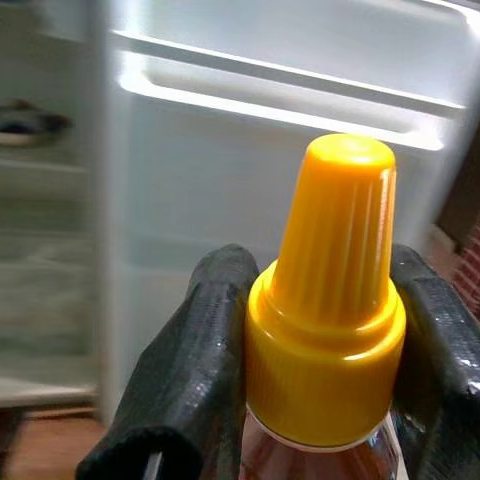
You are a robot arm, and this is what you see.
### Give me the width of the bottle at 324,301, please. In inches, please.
Roughly 1.0 in.

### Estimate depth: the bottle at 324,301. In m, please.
0.063 m from the camera.

